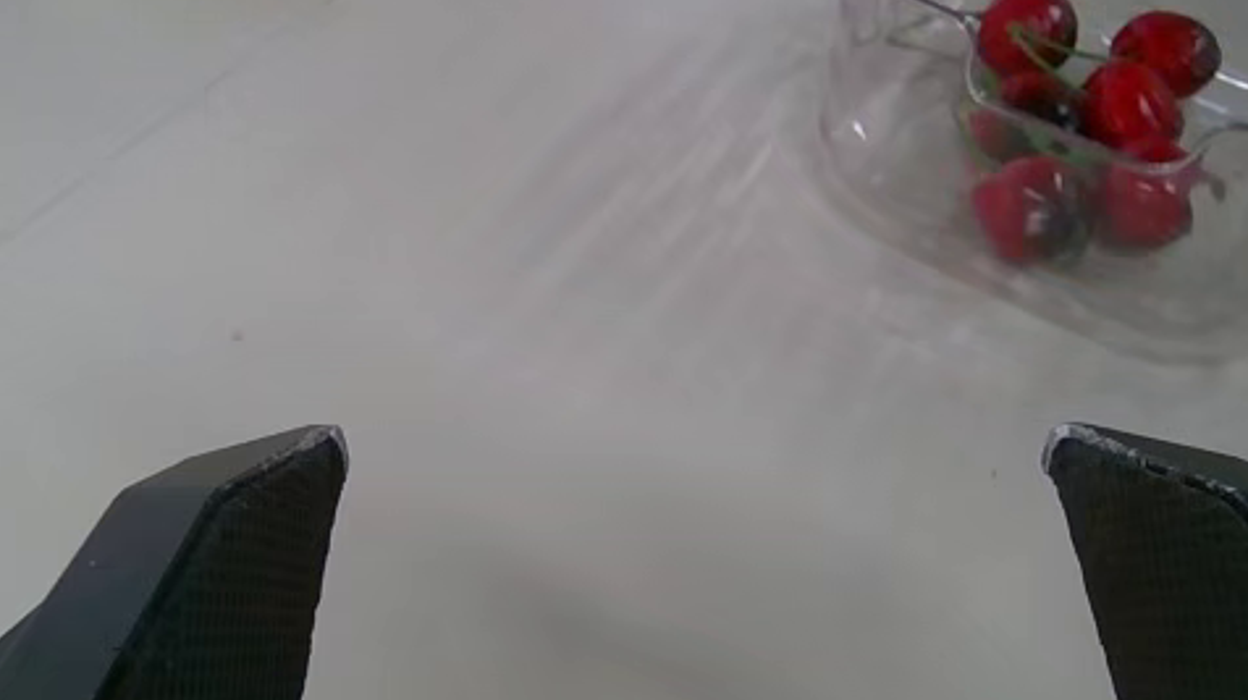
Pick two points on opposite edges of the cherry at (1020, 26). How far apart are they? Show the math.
Real size ≈ 2.9 cm
Edges: (979, 36), (1074, 14)
Size in pixels = √((1074 − 979)² + (36 − 14)²) = 98 px
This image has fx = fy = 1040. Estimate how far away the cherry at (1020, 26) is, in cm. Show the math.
Distance = focal length × real size ÷ size in pixels = 1040 × 2.9 ÷ 98 = 30.8 cm
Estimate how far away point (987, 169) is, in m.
0.299
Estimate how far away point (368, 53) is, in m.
0.338
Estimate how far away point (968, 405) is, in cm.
25.4
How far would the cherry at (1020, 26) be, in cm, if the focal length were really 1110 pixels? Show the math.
Distance = focal length × real size ÷ size in pixels = 1110 × 2.9 ÷ 98 = 32.8 cm
